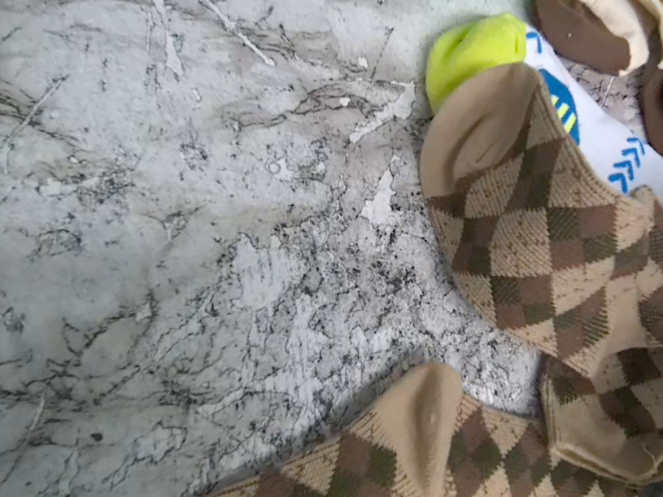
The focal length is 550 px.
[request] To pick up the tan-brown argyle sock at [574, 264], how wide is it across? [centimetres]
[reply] 7.0 cm.
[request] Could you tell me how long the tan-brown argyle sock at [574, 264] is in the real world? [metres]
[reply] 0.137 m.
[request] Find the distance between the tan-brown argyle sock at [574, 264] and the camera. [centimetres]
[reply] 21.0 cm.
